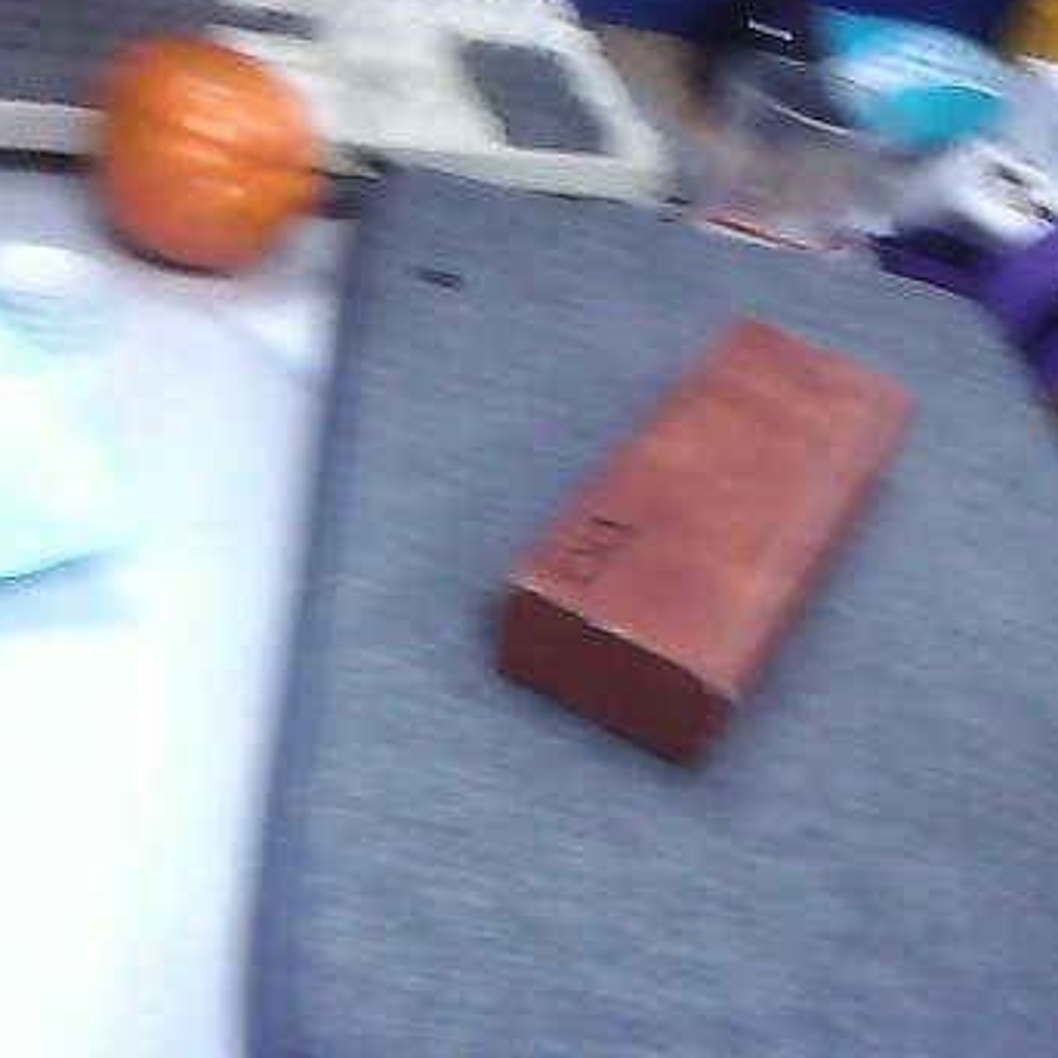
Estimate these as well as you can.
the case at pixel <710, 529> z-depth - 14.9 in
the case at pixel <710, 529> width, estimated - 2.7 in
